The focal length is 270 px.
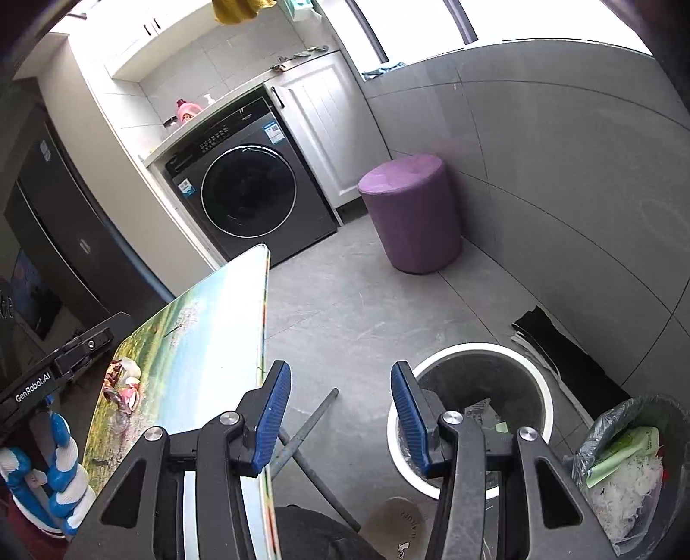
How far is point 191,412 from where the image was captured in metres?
0.264

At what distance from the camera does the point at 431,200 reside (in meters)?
0.731

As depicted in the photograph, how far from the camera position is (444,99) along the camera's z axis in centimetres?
54.1

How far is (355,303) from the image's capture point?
3.175 feet

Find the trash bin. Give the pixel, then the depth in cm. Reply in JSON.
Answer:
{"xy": [542, 388], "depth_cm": 28.0}

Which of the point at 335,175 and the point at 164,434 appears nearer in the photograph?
the point at 164,434

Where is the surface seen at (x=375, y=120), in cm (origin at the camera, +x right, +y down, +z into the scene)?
(17.5, -89.7, 109.7)

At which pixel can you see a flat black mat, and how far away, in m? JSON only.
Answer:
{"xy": [556, 348], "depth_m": 0.508}

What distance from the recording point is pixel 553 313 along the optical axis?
0.577 meters

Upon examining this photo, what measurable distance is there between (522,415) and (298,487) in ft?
1.838

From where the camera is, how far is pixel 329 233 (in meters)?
1.402

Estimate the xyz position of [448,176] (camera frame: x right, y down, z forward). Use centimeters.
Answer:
(38.0, -43.6, 80.8)

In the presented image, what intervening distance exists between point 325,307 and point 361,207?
716mm

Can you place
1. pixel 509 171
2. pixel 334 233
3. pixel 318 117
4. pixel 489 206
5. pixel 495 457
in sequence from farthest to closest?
pixel 334 233 > pixel 318 117 > pixel 489 206 > pixel 509 171 > pixel 495 457

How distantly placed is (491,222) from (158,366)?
0.925 metres

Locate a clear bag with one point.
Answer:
(630,465)

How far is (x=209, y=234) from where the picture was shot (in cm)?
127.3

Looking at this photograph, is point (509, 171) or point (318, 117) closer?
point (509, 171)

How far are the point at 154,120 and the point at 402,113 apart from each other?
1.587 metres

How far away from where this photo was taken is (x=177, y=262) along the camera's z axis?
47.82 inches
